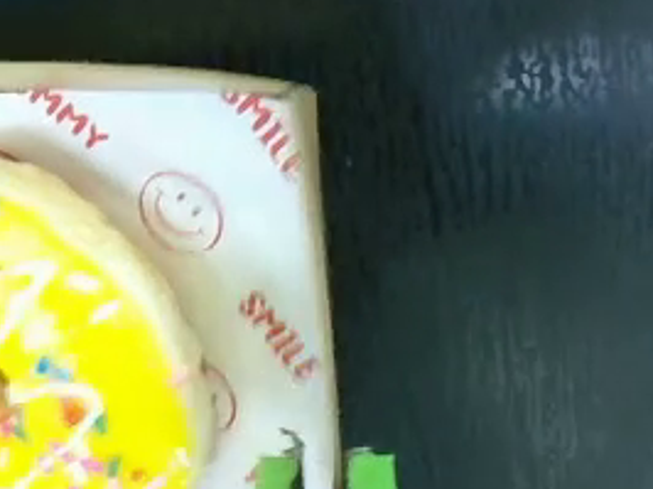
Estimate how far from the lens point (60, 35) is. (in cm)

17.7 centimeters.

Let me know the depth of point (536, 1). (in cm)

17.0 centimeters.

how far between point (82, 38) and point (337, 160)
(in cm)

5.9 centimeters.

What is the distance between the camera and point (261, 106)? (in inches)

5.4 inches.

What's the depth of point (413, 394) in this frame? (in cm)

21.0 centimeters.

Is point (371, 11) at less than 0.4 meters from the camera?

Yes.

